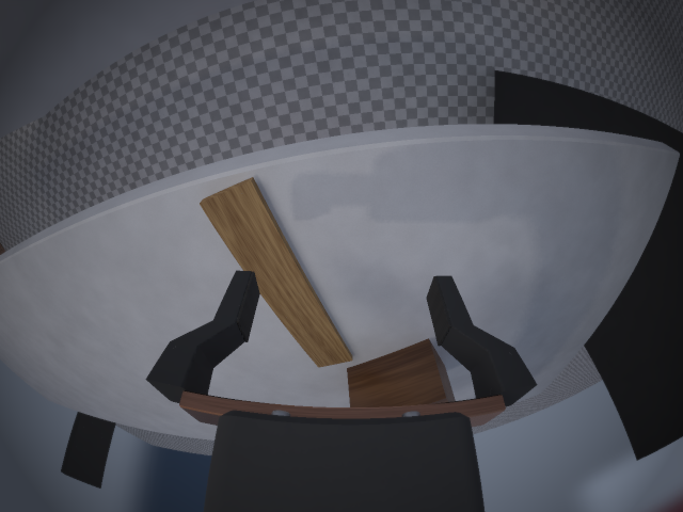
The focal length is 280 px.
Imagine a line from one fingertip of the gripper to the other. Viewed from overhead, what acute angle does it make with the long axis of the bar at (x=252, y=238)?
~70°
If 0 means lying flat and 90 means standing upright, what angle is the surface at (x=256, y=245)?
~0°
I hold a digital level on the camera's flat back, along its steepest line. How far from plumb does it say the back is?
~51°
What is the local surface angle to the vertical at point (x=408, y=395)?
~0°
